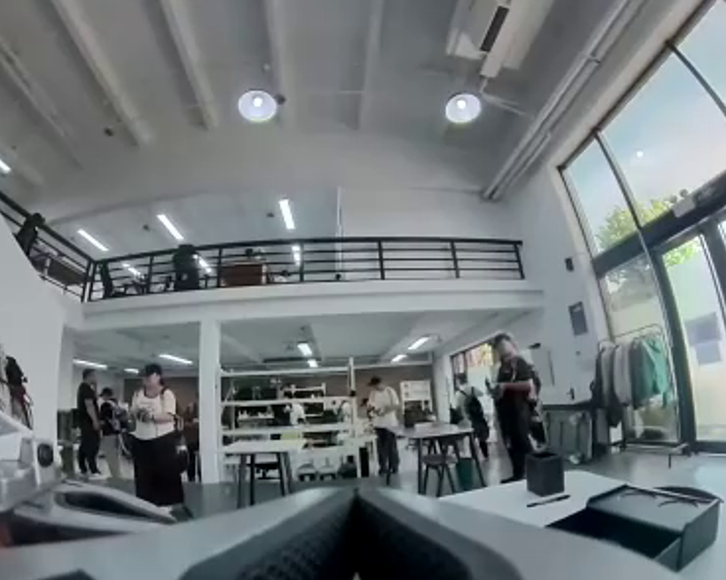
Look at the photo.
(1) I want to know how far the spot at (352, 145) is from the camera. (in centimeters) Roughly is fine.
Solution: Around 561 cm.
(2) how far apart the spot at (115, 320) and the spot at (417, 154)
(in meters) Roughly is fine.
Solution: Around 6.14 m.
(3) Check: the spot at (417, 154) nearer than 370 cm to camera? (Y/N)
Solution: N.
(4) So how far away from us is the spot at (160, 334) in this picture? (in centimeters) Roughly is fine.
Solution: Around 493 cm.
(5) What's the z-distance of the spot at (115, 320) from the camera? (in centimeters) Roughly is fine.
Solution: Around 396 cm.
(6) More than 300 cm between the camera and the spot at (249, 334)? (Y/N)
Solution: Y.
